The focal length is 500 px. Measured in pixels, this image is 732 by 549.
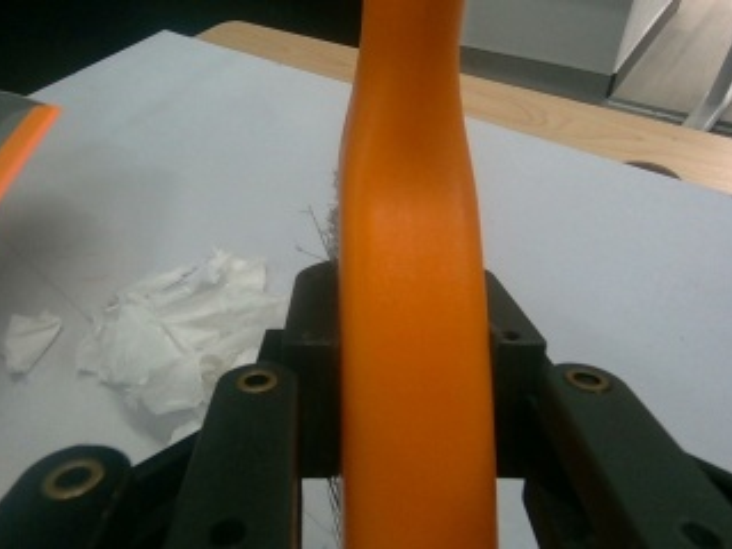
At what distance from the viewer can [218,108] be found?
44.3cm

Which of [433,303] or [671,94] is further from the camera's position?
[671,94]

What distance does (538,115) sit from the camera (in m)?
0.431

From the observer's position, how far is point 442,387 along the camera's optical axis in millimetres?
73

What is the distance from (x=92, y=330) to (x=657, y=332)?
0.989 feet

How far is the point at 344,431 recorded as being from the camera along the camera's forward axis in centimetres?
7.6

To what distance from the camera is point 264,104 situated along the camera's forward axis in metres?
0.441

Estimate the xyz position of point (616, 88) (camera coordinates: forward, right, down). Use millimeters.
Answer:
(1668, 827, -617)

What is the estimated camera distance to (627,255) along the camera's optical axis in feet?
0.940

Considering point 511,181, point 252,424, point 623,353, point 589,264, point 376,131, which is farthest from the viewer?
point 511,181

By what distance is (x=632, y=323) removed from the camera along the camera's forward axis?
0.255 metres

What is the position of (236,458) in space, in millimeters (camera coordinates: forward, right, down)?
(57, -15, 21)

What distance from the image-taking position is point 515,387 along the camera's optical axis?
0.080 m

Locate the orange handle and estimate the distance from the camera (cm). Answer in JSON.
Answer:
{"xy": [412, 344], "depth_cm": 7.5}

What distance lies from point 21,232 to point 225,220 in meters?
0.151

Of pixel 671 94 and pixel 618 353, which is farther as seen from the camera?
pixel 671 94

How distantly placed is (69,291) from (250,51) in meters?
0.395

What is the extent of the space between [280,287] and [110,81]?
36.2cm
